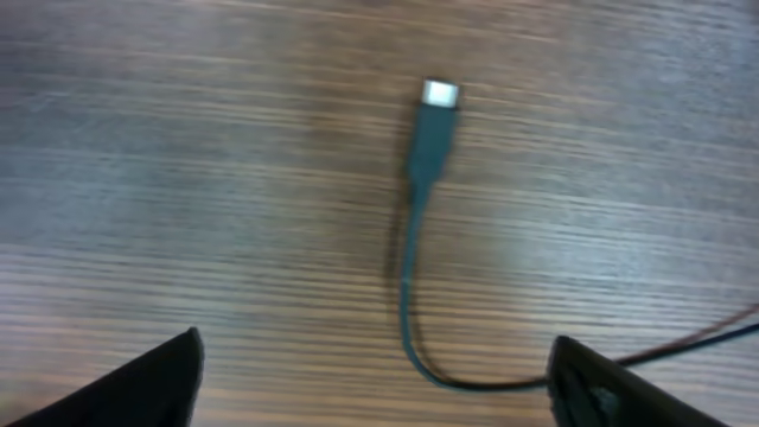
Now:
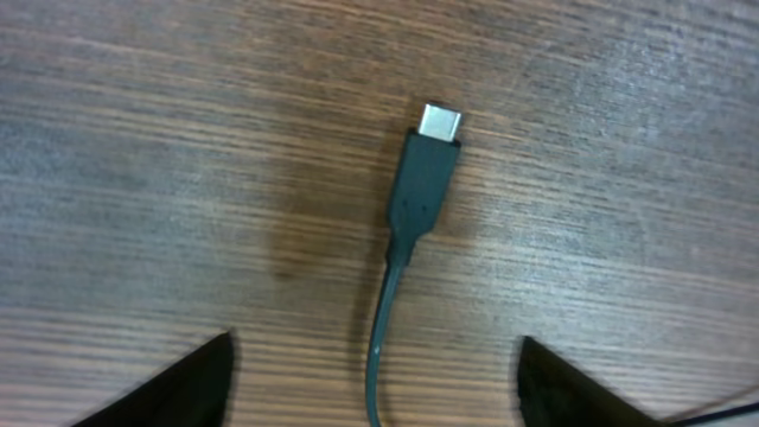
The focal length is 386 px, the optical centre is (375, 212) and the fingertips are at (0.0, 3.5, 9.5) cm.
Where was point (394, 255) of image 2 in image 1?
[415, 201]
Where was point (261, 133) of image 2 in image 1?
[308, 111]
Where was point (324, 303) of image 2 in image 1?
[363, 244]
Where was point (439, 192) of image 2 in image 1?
[444, 148]
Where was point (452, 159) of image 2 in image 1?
[452, 121]
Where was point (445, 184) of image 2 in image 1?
[448, 141]
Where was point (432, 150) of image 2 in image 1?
[436, 115]
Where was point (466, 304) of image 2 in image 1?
[479, 241]
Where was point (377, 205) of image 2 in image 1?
[399, 162]
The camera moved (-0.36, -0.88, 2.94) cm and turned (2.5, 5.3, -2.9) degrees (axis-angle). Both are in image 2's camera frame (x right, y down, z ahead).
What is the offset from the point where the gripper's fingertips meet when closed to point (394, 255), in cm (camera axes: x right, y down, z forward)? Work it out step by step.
Match in image 1: (415, 201)
Lens distortion: small
Corrected for the turn = (415, 201) rotated by (-2.5, -5.3, 2.9) degrees = (379, 219)
Parallax in y = 219 − 255 = -36 px
Pixels from centre = 219 − 212 = 7 px
Depth = (focal length × move down − pixels from centre × move ahead) ÷ parallax = (386 × (-0.88) − 7 × 2.94) ÷ (-36) = (-339.68 − 20.58) ÷ (-36) = -360.26 ÷ (-36) = 10.0 cm
Right of the camera = (x − centre x) × depth ÷ focal length = (394 − 375) × 10.0 ÷ 386 = 0.5 cm
Down from the camera = (y − centre y) × depth ÷ focal length = (255 − 212) × 10.0 ÷ 386 = 1.1 cm
Offset = (right, down, depth) − fingertips = (0.5, 1.1, 10.0) − (0.0, 3.5, 9.5) = (0.5, -2.4, 0.5) cm
Would closing now pinch that exact spot? no
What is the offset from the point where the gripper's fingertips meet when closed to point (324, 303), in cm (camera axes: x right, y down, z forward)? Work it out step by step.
Match in image 1: (363, 244)
Lens distortion: small
Corrected for the turn = (363, 244) rotated by (-2.5, -5.3, 2.9) degrees = (325, 260)
Parallax in y = 260 − 303 = -43 px
Pixels from centre = 260 − 212 = 48 px
Depth = (focal length × move down − pixels from centre × move ahead) ÷ parallax = (386 × (-0.88) − 48 × 2.94) ÷ (-43) = (-339.68 − 141.12) ÷ (-43) = -480.8 ÷ (-43) = 11.2 cm
Right of the camera = (x − centre x) × depth ÷ focal length = (324 − 375) × 11.2 ÷ 386 = -1.5 cm
Down from the camera = (y − centre y) × depth ÷ focal length = (303 − 212) × 11.2 ÷ 386 = 2.6 cm
Offset = (right, down, depth) − fingertips = (-1.5, 2.6, 11.2) − (0.0, 3.5, 9.5) = (-1.5, -0.9, 1.7) cm
Would closing now pinch that exact spot? no
